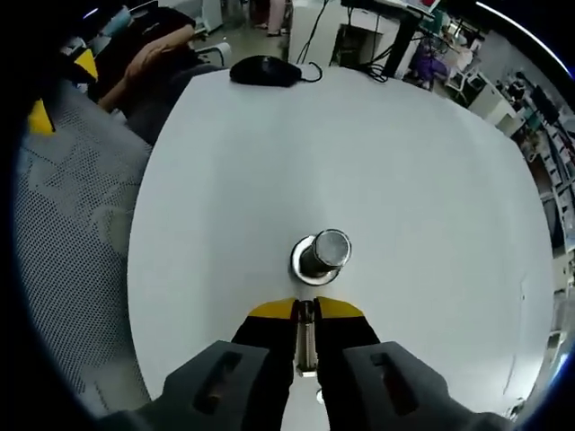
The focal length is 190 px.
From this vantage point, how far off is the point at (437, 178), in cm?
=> 19.5 cm
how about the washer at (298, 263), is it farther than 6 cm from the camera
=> yes
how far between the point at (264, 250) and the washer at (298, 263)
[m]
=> 0.035 m
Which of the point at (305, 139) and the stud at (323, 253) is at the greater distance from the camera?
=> the point at (305, 139)
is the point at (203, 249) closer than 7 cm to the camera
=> no
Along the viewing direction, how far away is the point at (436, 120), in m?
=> 0.247 m
